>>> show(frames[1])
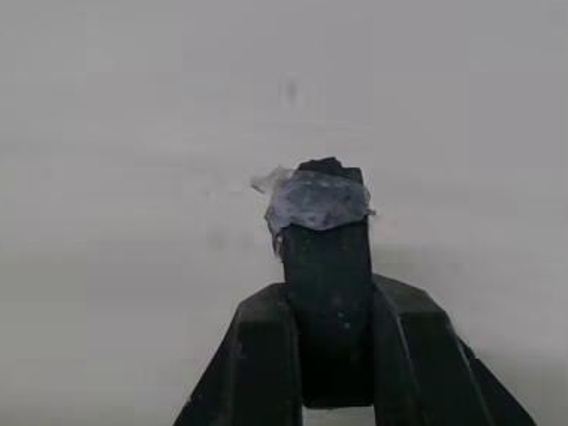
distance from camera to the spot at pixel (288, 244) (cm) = 9
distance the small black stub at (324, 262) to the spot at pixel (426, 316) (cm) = 2
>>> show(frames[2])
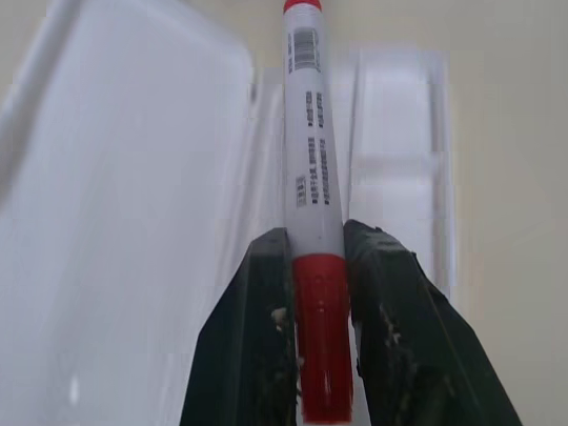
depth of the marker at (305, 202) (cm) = 10
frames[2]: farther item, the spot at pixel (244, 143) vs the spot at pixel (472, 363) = spot at pixel (244, 143)
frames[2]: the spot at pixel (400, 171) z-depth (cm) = 18
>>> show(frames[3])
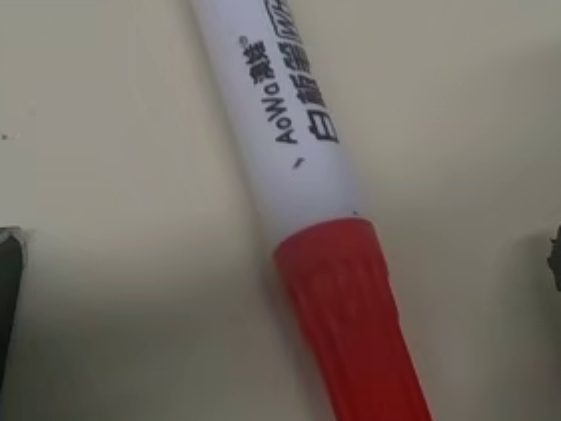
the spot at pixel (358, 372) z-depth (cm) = 9
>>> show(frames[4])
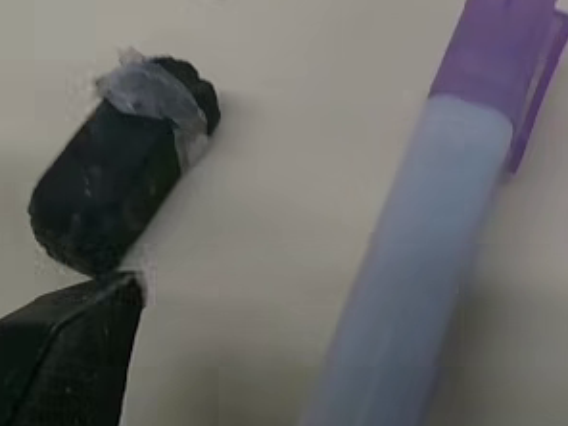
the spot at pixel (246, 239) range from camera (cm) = 14
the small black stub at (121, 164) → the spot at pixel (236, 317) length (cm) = 3
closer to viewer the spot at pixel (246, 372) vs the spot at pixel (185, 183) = spot at pixel (246, 372)
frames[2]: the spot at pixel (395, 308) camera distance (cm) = 7
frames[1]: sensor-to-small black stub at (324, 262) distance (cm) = 9
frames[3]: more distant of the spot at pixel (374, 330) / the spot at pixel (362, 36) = spot at pixel (362, 36)
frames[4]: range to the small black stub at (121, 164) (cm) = 13
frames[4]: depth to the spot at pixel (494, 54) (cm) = 13
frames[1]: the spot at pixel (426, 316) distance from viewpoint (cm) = 8
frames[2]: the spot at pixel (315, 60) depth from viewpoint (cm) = 12
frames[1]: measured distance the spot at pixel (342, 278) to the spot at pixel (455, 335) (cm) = 2
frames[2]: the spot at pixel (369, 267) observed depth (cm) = 7
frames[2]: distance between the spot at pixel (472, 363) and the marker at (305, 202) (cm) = 5
